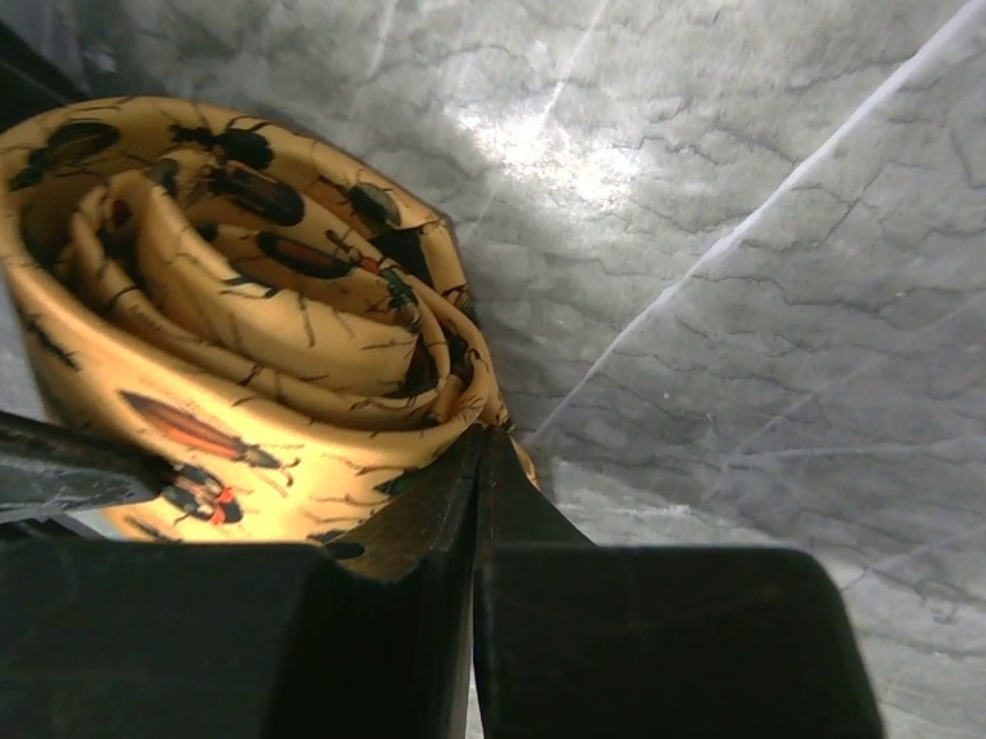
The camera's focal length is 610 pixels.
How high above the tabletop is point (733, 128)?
0.0 cm
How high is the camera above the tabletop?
11.0 cm
